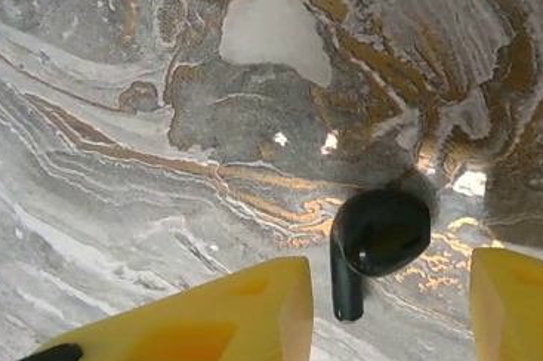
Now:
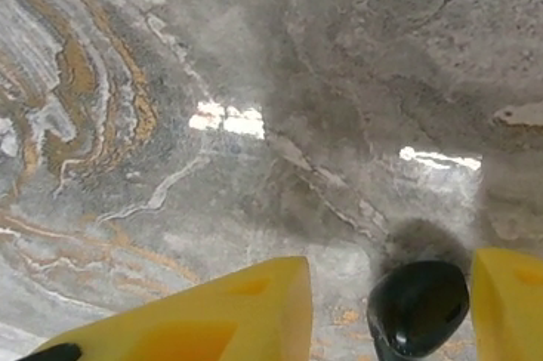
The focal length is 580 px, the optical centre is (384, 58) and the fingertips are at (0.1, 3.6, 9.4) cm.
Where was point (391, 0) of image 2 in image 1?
out of view
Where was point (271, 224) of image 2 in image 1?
out of view
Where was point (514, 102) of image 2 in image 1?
out of view
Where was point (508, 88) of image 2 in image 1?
out of view
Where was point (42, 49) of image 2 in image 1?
[485, 41]
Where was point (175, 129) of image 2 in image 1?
out of view
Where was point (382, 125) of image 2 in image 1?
out of view
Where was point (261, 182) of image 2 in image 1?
out of view
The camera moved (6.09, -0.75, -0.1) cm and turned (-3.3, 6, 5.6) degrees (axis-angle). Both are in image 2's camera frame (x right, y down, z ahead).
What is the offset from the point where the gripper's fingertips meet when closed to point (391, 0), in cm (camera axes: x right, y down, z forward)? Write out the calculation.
Match in image 1: out of view, so can't triangulate
Depth by eye ≈ 8.2 cm
Right of the camera = (x - centre x) · depth / focal length = (391 - 384) · 8.2 / 580 = 0.1 cm
Down from the camera = (y - centre y) · depth / focal length = (0 - 58) · 8.2 / 580 = -0.8 cm
From the fingertips = (right, down, depth) - fingertips = (0.1, -0.8, 8.2) - (0.1, 3.6, 9.4) = (0.0, -4.4, -1.2) cm
Between the fingers? no
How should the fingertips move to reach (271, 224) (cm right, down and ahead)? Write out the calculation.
Match in image 1: out of view, so can't triangulate
Depth by eye ≈ 10.1 cm
Right of the camera = (x - centre x) · depth / focal length = (271 - 384) · 10.1 / 580 = -2.0 cm
Down from the camera = (y - centre y) · depth / focal length = (224 - 58) · 10.1 / 580 = 2.9 cm
From the fingertips = (right, down, depth) - fingertips = (-2.0, 2.9, 10.1) - (0.1, 3.6, 9.4) = (-2.1, -0.7, 0.7) cm
Between the fingers? maybe
